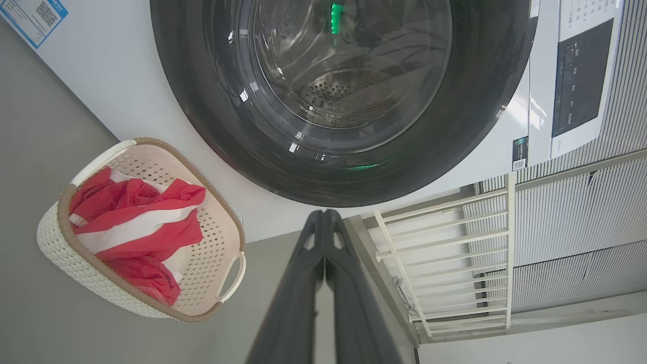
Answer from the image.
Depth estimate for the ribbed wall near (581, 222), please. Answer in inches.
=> 65.2 in.
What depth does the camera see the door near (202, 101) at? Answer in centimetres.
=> 39.2 cm.
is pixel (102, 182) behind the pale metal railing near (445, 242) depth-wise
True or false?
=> False.
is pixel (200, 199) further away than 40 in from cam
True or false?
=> False.
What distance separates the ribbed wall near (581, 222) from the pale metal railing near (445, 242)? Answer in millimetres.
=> 985 mm.
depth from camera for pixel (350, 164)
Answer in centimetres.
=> 45.8 cm.
